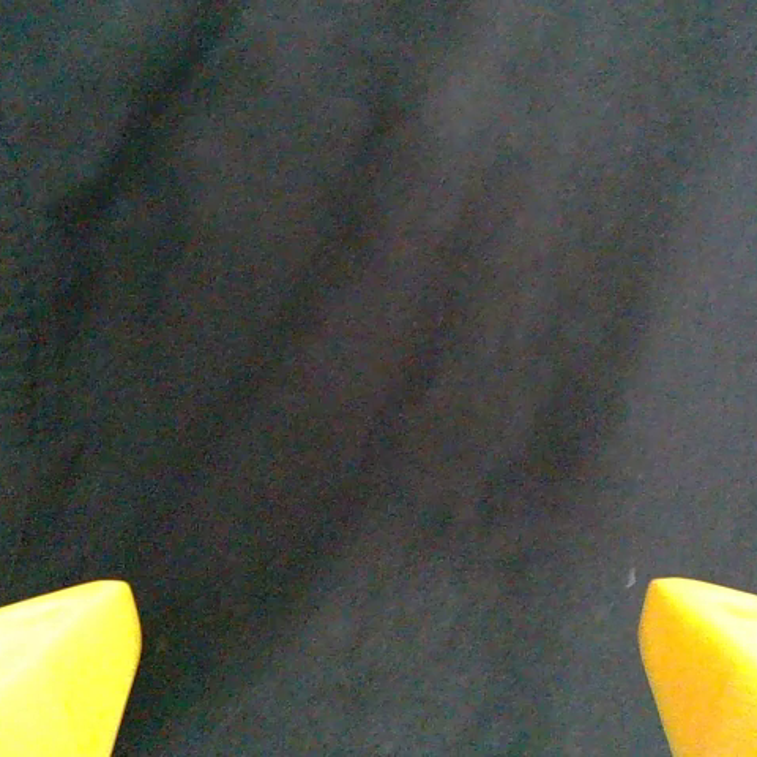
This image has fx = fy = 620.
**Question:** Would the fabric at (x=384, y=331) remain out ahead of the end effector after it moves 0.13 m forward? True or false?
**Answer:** false

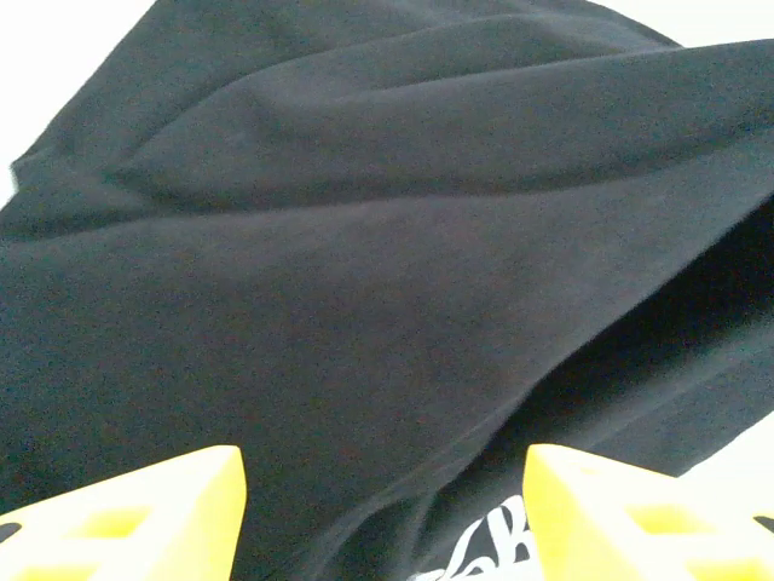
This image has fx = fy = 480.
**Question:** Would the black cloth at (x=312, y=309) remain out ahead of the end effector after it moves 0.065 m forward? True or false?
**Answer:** true

